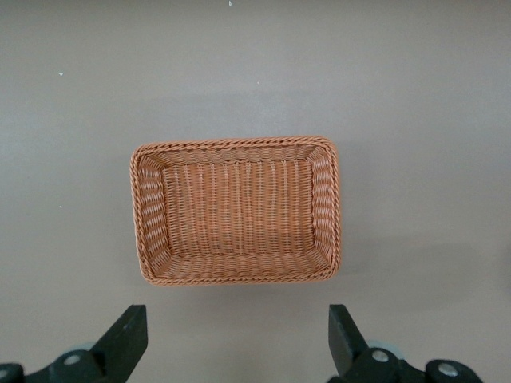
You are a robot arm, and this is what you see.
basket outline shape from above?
rectangle with rounded corners

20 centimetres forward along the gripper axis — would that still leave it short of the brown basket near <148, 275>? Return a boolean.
True

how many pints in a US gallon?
8 pints

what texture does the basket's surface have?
woven, wicker-like

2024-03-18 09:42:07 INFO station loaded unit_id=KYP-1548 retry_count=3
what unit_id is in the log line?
KYP-1548

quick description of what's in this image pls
An empty brown woven basket sits on a plain grey surface, with two black gripper fingers reaching in from the bottom edge.

